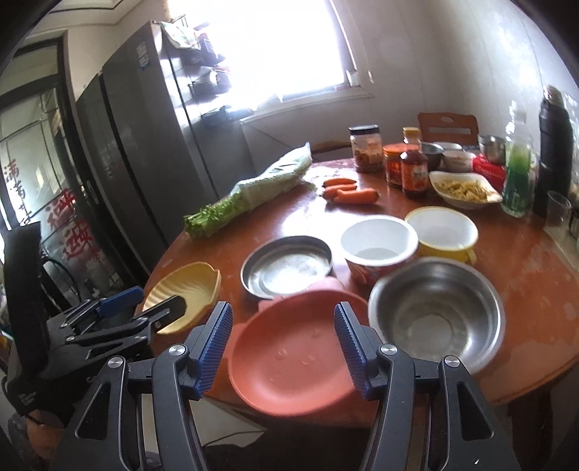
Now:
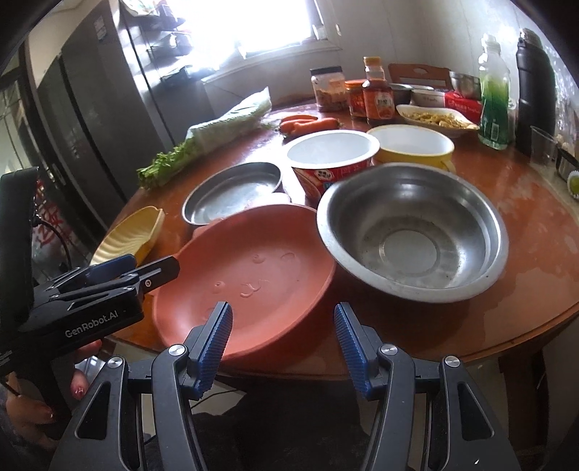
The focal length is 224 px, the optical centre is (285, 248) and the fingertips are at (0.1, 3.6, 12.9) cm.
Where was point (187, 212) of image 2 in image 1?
[244, 278]
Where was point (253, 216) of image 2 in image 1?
[313, 298]
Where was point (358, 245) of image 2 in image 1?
[393, 329]
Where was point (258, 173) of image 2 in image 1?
[308, 246]
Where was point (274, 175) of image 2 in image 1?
[324, 251]
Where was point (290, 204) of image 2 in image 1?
[343, 292]
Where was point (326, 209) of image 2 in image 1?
[375, 306]
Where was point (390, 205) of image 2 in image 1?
[421, 293]
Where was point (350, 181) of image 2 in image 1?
[394, 277]
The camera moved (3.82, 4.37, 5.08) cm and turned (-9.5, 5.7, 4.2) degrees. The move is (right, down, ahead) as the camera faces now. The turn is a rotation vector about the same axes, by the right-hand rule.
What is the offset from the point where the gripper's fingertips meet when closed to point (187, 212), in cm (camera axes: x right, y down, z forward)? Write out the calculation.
In image 1: (244, 278)
Lens distortion: too large to triangulate
Depth by eye ≈ 27.0 cm
Right of the camera ≈ -12.9 cm
Down from the camera ≈ -4.6 cm
From the fingertips = (right, down, depth) - fingertips = (-12.9, -4.6, 27.0) - (0.1, 3.6, 12.9) = (-13.0, -8.2, 14.1) cm
Is that point where the fingertips would close? no
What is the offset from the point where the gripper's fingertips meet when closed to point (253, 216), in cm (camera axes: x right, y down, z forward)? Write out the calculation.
In image 1: (313, 298)
Lens distortion: small
With the camera's turn undone = (313, 298) rotated by (9.5, -5.7, -4.2) degrees = (292, 259)
Parallax in y = 259 - 216 = 43 px
Pixels from centre = 259 - 248 = 11 px
Depth = (focal length * move down - pixels from centre * move ahead) / parallax = (224 * 4.37 - 11 * 5.08) / 43 = (978.88 - 55.88) / 43 = 923 / 43 = 21.5 cm
Right of the camera = (x - centre x) * depth / focal length = (253 - 285) * 21.5 / 224 = -3.1 cm
Down from the camera = (y - centre y) * depth / focal length = (216 - 248) * 21.5 / 224 = -3.1 cm
From the fingertips = (right, down, depth) - fingertips = (-3.1, -3.1, 21.5) - (0.1, 3.6, 12.9) = (-3.2, -6.7, 8.6) cm
Is that point where the fingertips would close? no
